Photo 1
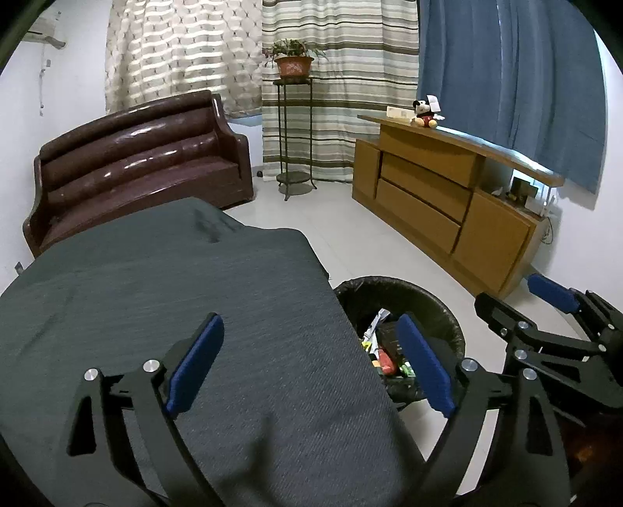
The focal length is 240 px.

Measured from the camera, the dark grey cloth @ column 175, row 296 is 24.5 centimeters away.
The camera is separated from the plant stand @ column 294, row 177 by 190.0 centimeters.
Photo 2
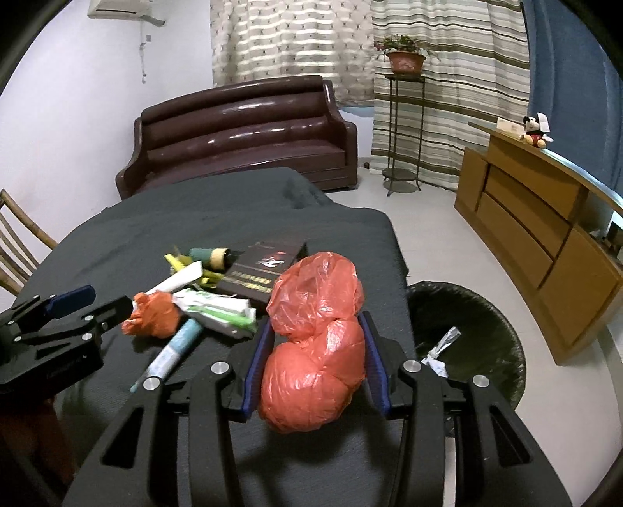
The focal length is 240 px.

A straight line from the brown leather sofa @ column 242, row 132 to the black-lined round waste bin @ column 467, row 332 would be 204.9 centimeters long.
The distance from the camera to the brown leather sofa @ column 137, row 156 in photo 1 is 145.7 centimeters.
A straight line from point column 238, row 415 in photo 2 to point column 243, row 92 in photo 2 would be 225.7 centimeters long.
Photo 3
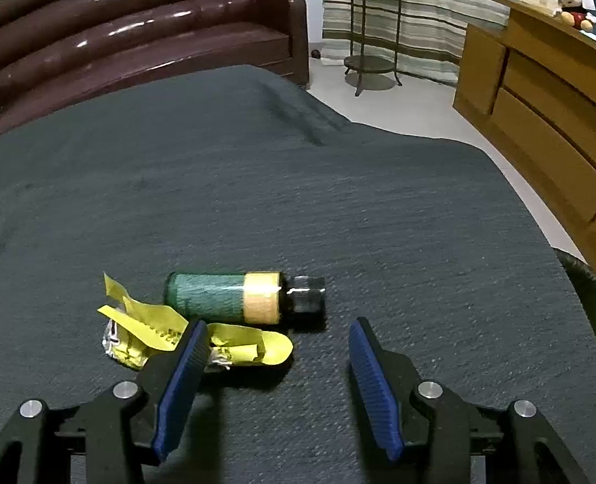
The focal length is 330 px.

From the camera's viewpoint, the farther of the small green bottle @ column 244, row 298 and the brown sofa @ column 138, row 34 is the brown sofa.
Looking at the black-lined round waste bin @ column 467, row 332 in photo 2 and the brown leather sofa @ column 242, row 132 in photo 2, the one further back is the brown leather sofa.
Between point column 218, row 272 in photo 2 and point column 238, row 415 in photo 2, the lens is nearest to point column 238, row 415 in photo 2.
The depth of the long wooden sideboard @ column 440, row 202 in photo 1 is 105.2 centimeters.
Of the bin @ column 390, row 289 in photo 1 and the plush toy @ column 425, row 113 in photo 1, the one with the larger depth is the plush toy.
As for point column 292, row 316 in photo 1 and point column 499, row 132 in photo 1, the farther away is point column 499, row 132 in photo 1.
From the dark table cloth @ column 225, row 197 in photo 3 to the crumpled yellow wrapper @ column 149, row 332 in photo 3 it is 10.5 centimeters.
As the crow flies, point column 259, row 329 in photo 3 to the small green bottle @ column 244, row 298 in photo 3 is 1.5 centimeters.
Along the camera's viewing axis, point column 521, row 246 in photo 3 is 17.4 centimeters out.
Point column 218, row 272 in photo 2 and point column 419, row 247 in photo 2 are 118.1 centimeters apart.
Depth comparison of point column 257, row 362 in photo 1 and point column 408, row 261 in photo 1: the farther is point column 408, row 261 in photo 1.
